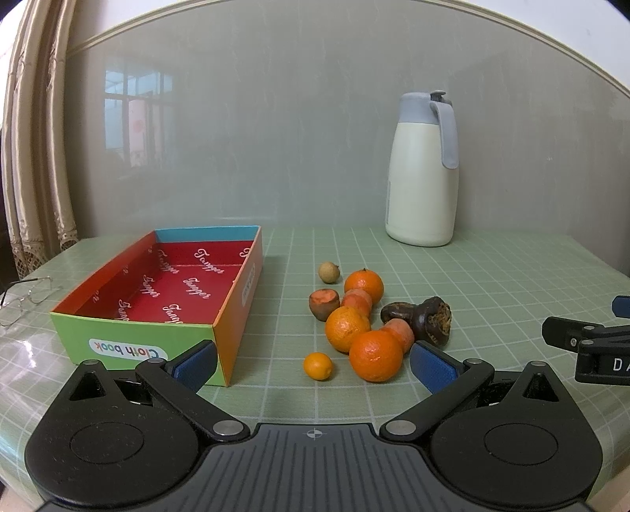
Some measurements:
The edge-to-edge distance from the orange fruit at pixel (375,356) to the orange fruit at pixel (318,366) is 1.4cm.
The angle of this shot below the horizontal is 22°.
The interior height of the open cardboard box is 5.8cm.
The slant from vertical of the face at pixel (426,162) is 2°.
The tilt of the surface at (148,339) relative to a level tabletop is 89°.
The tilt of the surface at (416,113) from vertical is 1°.
